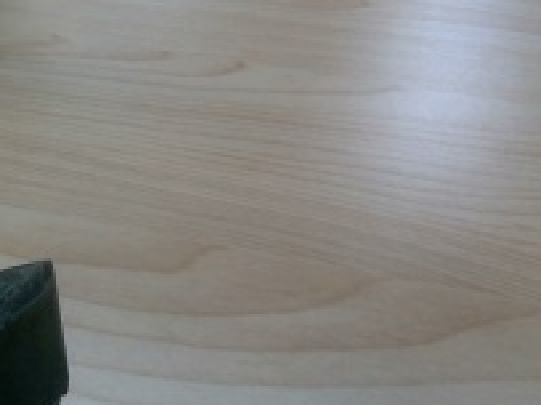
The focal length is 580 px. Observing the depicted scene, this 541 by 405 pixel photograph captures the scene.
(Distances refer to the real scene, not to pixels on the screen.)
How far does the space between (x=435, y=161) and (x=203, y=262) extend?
0.093 meters

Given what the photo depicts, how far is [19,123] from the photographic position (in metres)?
0.228

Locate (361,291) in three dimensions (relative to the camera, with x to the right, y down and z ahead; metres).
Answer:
(0.028, 0.027, 0.175)

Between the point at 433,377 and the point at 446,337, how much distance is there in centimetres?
1.4

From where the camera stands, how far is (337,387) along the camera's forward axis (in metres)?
0.154

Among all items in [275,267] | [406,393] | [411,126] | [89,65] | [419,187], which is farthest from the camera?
[89,65]

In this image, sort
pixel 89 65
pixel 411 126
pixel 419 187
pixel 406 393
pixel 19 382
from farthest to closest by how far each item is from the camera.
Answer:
1. pixel 89 65
2. pixel 411 126
3. pixel 419 187
4. pixel 406 393
5. pixel 19 382

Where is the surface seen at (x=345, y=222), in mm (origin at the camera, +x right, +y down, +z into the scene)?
(25, 7, 193)

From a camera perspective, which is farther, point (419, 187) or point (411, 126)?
point (411, 126)

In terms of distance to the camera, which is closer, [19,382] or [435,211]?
[19,382]

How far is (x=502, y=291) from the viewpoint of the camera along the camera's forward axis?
17.4cm

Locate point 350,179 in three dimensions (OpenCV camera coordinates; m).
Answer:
(0.029, -0.008, 0.207)

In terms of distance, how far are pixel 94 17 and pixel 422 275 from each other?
0.193 m

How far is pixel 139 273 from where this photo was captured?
0.181 m

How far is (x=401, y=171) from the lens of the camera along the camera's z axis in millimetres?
209

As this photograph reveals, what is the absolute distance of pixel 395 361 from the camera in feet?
0.522

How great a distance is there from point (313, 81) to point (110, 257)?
0.369 ft

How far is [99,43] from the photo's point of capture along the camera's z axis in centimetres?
26.2

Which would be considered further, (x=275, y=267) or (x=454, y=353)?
(x=275, y=267)

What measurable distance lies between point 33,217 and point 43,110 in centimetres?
5.5

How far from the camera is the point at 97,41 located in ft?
0.863

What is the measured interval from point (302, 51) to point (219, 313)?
0.135 m

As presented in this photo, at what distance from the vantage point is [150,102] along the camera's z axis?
0.772ft
